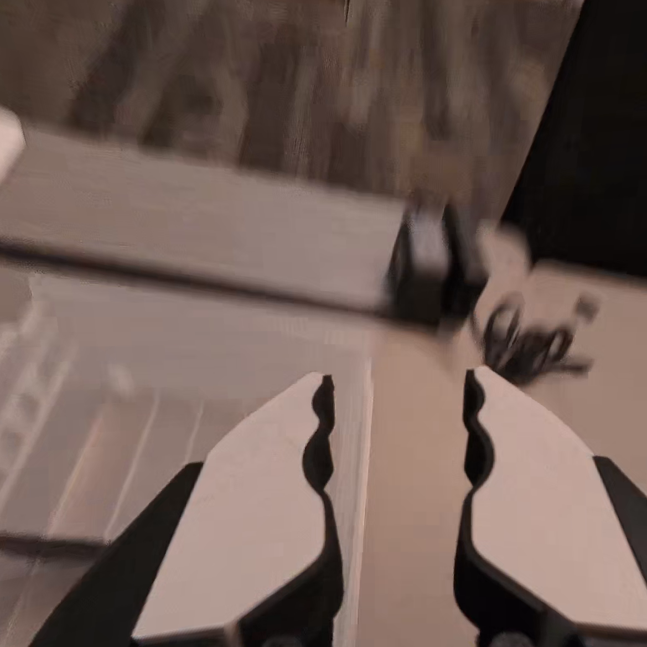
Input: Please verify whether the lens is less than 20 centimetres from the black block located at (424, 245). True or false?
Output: false
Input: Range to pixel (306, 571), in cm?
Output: 6.6 centimetres
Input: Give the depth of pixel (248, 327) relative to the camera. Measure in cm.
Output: 31.4 centimetres
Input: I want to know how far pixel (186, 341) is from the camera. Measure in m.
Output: 0.333 metres
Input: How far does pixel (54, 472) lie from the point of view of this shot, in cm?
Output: 32.4 centimetres
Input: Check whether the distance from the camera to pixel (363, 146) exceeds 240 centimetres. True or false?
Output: false
